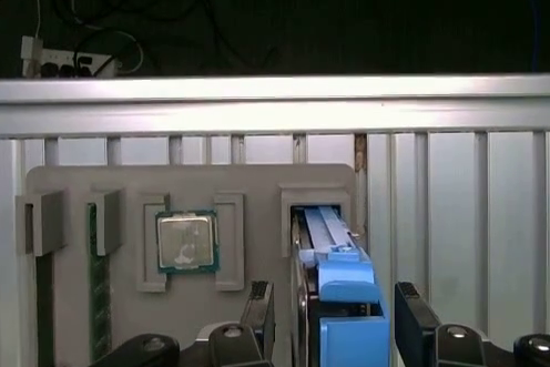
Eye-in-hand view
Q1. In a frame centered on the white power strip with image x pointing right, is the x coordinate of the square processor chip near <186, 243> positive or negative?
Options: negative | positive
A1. positive

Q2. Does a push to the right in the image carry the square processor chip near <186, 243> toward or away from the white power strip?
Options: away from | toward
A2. away from

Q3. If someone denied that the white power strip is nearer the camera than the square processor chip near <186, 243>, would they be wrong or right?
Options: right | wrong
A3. right

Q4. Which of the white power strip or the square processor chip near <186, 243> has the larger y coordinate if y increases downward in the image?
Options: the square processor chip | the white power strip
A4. the square processor chip

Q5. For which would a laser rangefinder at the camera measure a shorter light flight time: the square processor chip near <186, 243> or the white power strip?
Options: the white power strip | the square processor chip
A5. the square processor chip

